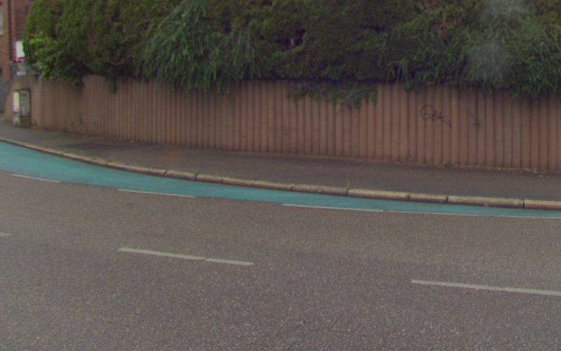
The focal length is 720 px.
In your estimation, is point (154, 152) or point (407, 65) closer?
point (407, 65)

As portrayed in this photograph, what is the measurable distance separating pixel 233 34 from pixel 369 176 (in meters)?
4.53

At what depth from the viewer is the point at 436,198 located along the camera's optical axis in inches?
422

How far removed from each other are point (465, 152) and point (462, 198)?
379 centimetres

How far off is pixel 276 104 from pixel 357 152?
2068 millimetres

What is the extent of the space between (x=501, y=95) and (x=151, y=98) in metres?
8.51

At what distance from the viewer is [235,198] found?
11.3 metres

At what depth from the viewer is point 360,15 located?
13976 mm

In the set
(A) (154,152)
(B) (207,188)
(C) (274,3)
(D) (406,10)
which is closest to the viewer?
(B) (207,188)

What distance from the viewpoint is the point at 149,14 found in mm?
16527

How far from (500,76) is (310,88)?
13.1 feet

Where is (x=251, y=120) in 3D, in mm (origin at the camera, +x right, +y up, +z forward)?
(-628, 1175, 15966)

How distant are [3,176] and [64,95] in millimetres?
7687

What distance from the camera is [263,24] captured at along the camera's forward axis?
15012mm

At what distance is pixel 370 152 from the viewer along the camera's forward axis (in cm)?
1486

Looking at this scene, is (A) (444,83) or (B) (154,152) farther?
(B) (154,152)

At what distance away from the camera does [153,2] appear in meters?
16.5

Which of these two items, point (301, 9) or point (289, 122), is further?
point (289, 122)

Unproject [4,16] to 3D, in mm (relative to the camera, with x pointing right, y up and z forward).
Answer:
(-11484, 6489, 30824)

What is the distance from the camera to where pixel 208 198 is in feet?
36.7

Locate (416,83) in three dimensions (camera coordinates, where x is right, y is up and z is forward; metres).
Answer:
(2.77, 1.78, 14.24)

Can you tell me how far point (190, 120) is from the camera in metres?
16.9

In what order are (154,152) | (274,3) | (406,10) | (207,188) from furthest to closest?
(154,152), (274,3), (406,10), (207,188)
